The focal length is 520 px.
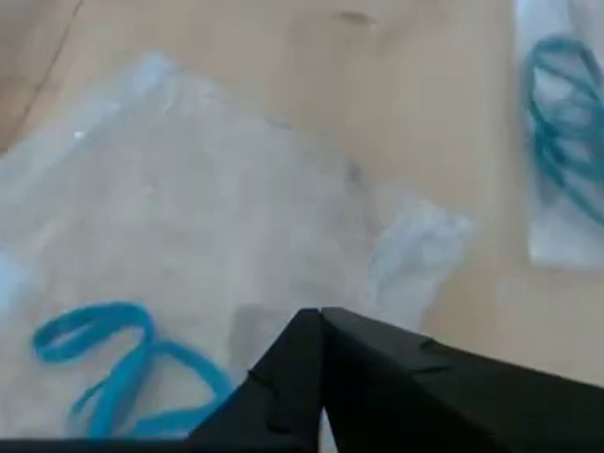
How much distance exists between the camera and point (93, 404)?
0.526ft

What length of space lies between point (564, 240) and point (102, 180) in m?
0.179

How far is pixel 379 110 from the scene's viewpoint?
0.756 ft

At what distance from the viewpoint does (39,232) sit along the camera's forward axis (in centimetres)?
19.4

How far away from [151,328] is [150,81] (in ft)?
0.400

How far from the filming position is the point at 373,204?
8.01 inches

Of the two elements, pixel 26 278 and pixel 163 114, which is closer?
pixel 26 278

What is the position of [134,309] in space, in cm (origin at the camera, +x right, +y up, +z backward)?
(-5.9, -2.9, -17.8)

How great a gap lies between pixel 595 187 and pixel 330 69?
0.121 meters

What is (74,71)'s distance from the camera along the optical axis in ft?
0.793

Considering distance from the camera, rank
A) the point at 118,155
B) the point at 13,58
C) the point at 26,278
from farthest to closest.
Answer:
the point at 13,58 → the point at 118,155 → the point at 26,278

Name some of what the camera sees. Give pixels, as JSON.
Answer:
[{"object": "clear bag", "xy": [135, 220]}]

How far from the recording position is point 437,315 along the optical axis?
0.180 meters

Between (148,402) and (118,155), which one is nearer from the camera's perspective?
(148,402)

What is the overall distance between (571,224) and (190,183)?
146mm

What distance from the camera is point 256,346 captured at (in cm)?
17.2

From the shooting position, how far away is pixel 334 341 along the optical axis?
8.4cm

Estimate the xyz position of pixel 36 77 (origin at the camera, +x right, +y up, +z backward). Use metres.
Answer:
(-0.126, 0.070, -0.239)
